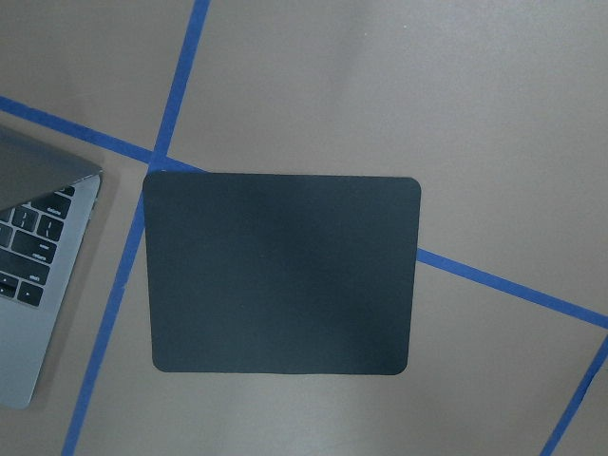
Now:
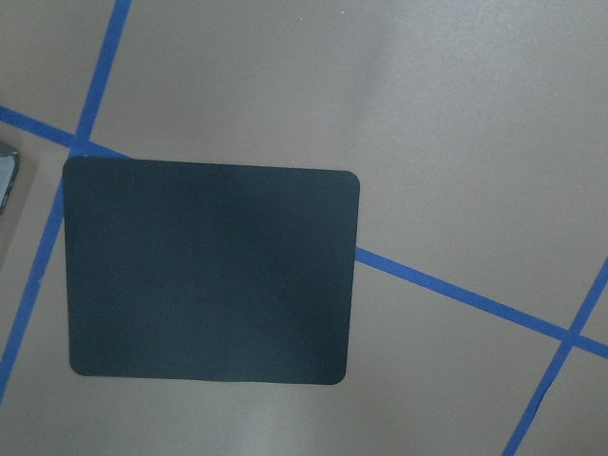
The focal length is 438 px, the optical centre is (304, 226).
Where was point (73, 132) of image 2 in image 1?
[152, 149]
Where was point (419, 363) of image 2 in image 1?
[475, 353]
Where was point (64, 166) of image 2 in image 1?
[143, 181]
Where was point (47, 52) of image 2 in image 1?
[125, 75]
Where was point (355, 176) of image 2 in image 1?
[417, 182]
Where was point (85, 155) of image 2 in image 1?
[163, 170]
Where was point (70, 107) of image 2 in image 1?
[149, 126]
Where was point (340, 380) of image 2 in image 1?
[401, 371]
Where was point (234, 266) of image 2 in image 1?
[302, 269]
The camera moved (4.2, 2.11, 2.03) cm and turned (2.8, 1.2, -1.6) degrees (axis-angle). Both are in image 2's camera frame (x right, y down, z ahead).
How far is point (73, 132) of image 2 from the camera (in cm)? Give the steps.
In image 1: (152, 149)
Lens distortion: small
Corrected for the turn = (152, 149) rotated by (-2.8, -1.2, 1.6) degrees = (145, 166)
Disparity in x = 145 − 73 = 72 px
Pixels from centre = 145 − 304 = -159 px
Depth = (focal length × move right − pixels from centre × move ahead) / disparity = (438 × 4.2 − (-159) × 2.03) / 72 = (1839.6 − (-322.77)) / 72 = 2162.37 / 72 = 30.0 cm
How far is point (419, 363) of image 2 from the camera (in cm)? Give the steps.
In image 1: (475, 353)
Lens distortion: small
Corrected for the turn = (475, 353) rotated by (-2.8, -1.2, 1.6) degrees = (463, 380)
Disparity in x = 463 − 419 = 44 px
Pixels from centre = 463 − 304 = 159 px
Depth = (focal length × move right − pixels from centre × move ahead) / disparity = (438 × 4.2 − 159 × 2.03) / 44 = (1839.6 − 322.77) / 44 = 1516.83 / 44 = 34.5 cm
